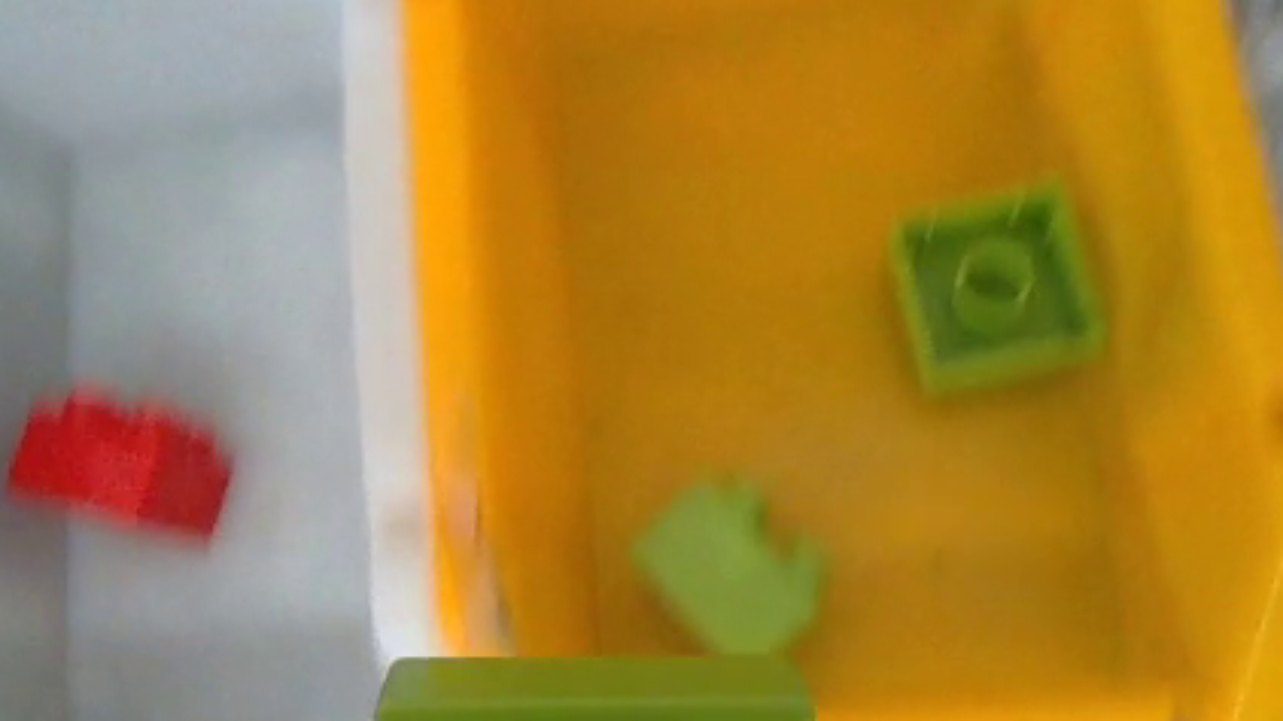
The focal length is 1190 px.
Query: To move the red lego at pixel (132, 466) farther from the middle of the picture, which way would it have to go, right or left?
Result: Left
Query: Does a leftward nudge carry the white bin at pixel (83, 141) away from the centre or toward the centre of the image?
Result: Away from the centre
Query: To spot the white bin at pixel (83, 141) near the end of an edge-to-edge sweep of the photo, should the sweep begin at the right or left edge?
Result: Right
